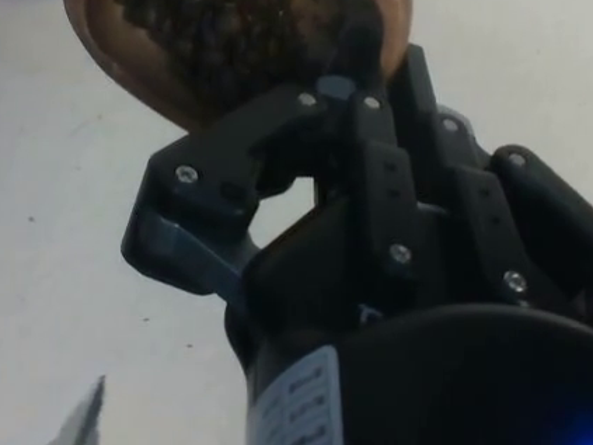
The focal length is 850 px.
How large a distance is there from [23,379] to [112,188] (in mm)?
173

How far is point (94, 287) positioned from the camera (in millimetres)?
547

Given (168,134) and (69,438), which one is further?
(69,438)

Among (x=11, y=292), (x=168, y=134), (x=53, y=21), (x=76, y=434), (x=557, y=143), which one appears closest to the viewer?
(x=53, y=21)

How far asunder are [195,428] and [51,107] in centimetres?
32.5

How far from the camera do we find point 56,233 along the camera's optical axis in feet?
1.672

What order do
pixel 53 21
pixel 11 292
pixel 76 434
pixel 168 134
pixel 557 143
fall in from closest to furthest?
pixel 53 21
pixel 168 134
pixel 11 292
pixel 557 143
pixel 76 434

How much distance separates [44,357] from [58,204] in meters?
0.134

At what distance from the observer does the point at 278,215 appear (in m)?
0.554

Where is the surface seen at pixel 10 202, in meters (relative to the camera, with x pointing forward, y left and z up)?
(0.485, 0.164, 0.011)

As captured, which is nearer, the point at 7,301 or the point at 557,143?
the point at 7,301

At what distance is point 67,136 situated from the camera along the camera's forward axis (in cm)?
46.7

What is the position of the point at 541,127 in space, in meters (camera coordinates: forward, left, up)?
(0.570, -0.162, 0.063)

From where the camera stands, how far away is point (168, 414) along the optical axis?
65.8 cm

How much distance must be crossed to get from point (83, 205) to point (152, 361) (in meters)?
0.157

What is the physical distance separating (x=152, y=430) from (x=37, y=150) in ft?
0.930

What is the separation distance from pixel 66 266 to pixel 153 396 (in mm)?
155

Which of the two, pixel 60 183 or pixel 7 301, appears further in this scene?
pixel 7 301

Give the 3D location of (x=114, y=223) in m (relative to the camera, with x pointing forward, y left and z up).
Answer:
(0.518, 0.112, -0.001)

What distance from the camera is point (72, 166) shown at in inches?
18.94

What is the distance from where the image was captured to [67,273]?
0.533 meters

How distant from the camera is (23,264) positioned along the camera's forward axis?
518 millimetres

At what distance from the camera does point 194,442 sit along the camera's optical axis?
2.273 feet
